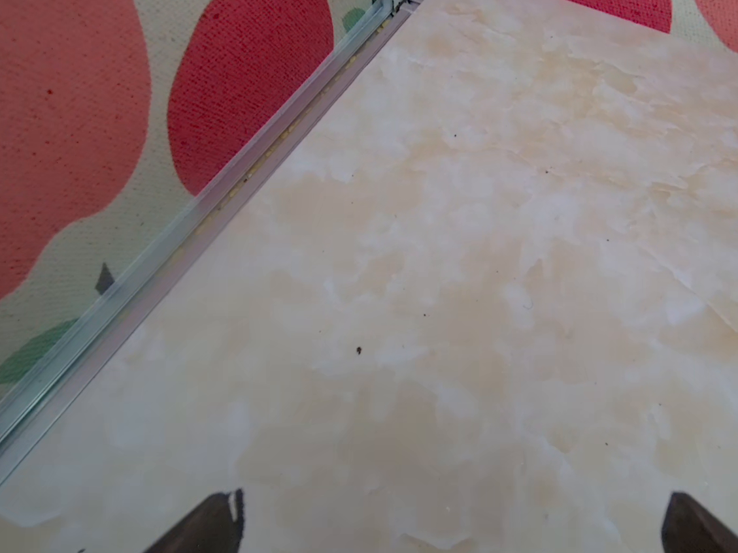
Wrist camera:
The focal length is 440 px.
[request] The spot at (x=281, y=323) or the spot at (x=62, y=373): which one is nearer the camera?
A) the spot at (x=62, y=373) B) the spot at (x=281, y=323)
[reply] B) the spot at (x=281, y=323)
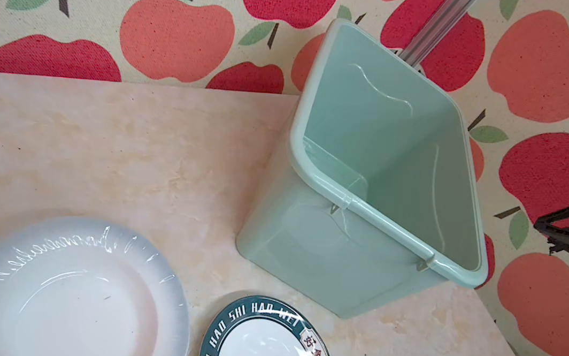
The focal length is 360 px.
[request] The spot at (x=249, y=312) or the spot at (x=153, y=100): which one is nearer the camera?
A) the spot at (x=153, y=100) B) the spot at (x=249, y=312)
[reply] B) the spot at (x=249, y=312)
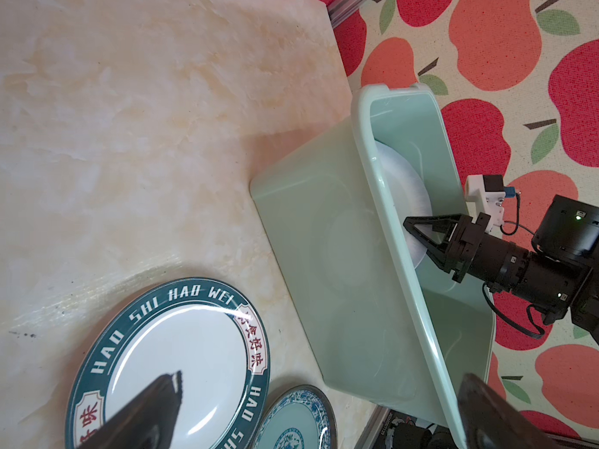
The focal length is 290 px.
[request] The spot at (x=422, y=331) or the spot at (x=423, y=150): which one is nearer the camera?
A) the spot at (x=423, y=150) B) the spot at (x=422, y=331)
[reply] B) the spot at (x=422, y=331)
